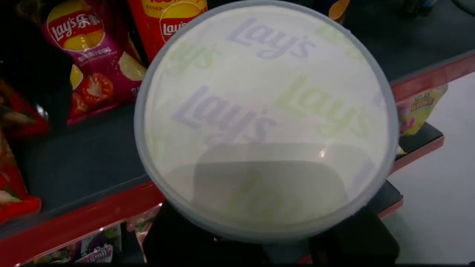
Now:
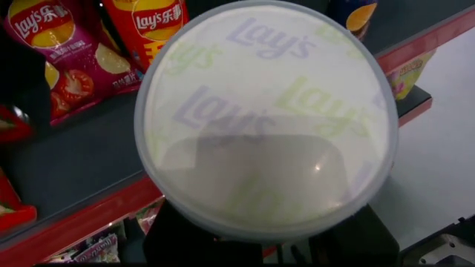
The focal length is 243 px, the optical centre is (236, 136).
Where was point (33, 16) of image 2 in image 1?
[69, 22]
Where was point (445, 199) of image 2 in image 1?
[459, 245]
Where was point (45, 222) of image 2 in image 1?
[48, 215]
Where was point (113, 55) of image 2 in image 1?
[135, 63]
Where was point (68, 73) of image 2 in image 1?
[92, 75]
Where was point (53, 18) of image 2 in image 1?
[87, 25]
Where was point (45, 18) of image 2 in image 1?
[79, 24]
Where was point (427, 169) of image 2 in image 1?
[439, 211]
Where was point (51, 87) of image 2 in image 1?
[74, 88]
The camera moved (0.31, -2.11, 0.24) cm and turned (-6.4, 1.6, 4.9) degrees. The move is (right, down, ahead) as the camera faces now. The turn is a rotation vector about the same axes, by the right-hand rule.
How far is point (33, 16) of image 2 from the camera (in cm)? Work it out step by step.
Match in image 1: (69, 22)
Lens distortion: small
Corrected for the turn = (69, 22) rotated by (6.4, -1.6, -4.9) degrees = (37, 1)
Disparity in y = 1 - 16 = -15 px
Pixels from centre = 1 - 136 = -135 px
Depth = (focal length * move down - pixels from centre * move ahead) / disparity = (243 * (-2.11) - (-135) * 0.24) / (-15) = (-512.73 - (-32.4)) / (-15) = -480.33 / (-15) = 32.0 cm
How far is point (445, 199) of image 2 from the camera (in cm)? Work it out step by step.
Match in image 1: (459, 245)
Lens distortion: small
Corrected for the turn = (459, 245) rotated by (6.4, -1.6, -4.9) degrees = (446, 194)
Disparity in y = 194 - 199 = -5 px, too small to triangulate
Estimated depth: about 118.9 cm
